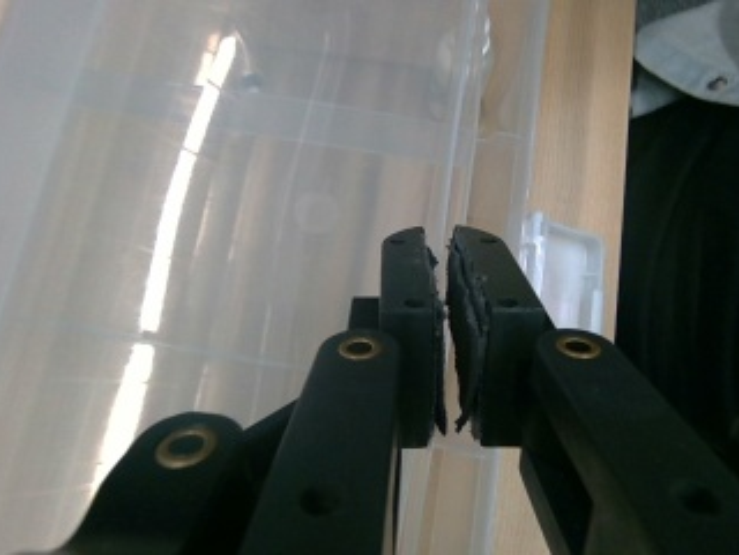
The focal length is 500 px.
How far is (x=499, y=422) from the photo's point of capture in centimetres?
8.5

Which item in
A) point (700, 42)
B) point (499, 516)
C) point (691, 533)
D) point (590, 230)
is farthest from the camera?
point (700, 42)

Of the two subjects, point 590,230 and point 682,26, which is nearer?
point 590,230

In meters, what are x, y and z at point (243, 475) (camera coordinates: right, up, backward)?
(-0.016, -0.025, -0.063)

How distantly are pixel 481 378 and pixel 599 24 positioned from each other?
32.1 cm

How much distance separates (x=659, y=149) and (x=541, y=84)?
9.6cm

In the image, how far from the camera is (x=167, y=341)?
25.8 centimetres

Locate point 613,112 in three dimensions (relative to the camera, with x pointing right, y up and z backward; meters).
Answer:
(0.152, 0.103, -0.301)

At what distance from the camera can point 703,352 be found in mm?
269

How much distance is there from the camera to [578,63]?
0.309 metres

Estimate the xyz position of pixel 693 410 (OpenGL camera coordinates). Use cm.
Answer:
(18.5, -7.6, -27.2)

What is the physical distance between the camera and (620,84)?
30.5 cm

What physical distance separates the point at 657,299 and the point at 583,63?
0.509 ft

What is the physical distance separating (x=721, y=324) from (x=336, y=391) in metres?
0.278

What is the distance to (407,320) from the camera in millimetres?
84

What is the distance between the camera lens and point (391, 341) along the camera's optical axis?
7.9cm

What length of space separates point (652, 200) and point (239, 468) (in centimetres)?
32.4

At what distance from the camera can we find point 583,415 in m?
0.061

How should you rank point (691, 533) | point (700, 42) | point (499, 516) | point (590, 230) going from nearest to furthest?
point (691, 533), point (499, 516), point (590, 230), point (700, 42)

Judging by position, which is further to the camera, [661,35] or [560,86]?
[661,35]

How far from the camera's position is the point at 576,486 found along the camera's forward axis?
0.069 metres

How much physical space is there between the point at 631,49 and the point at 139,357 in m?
0.342

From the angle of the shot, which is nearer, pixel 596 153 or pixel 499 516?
pixel 499 516
